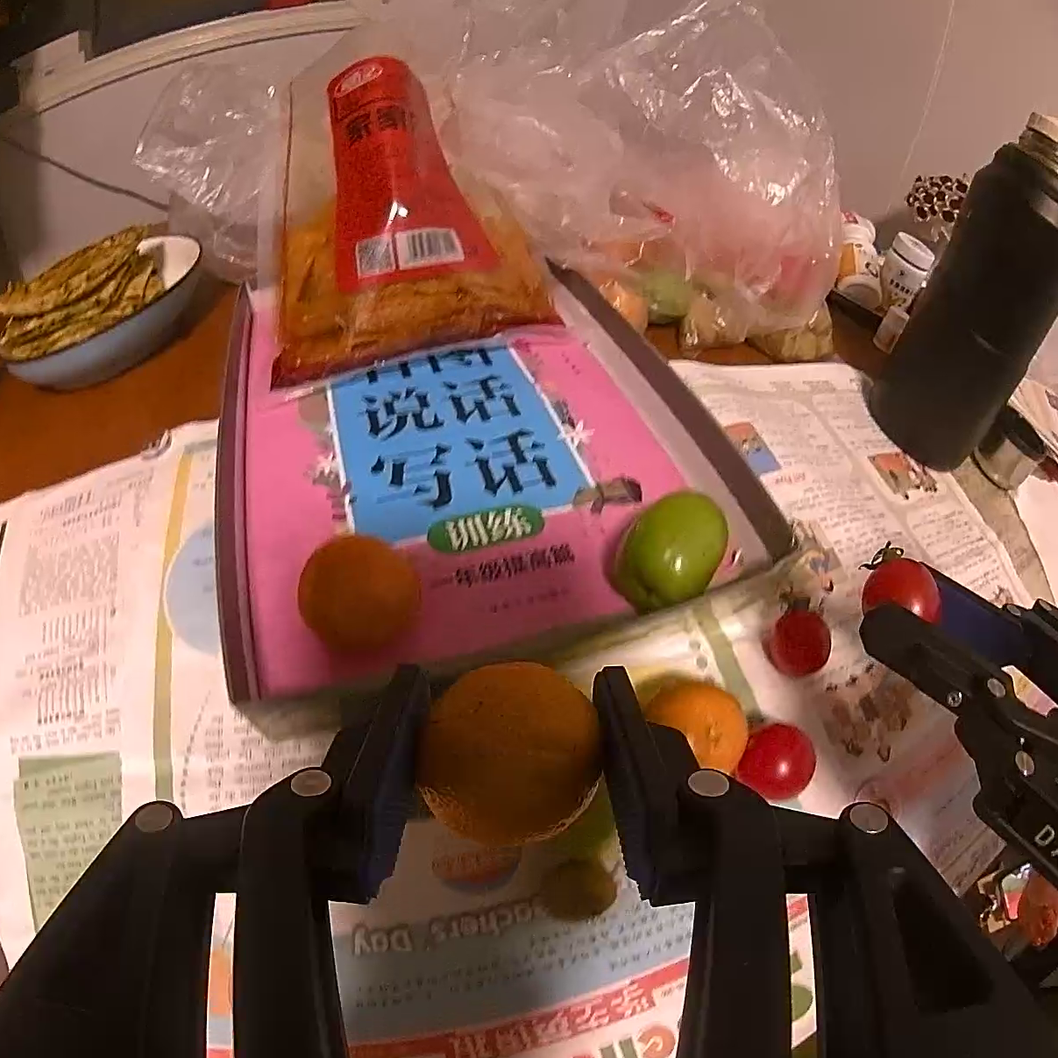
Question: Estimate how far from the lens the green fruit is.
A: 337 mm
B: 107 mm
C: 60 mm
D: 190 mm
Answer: D: 190 mm

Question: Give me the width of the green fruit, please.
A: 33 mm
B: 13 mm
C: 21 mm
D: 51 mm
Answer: D: 51 mm

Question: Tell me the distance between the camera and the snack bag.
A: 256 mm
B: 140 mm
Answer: A: 256 mm

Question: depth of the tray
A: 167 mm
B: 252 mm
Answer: B: 252 mm

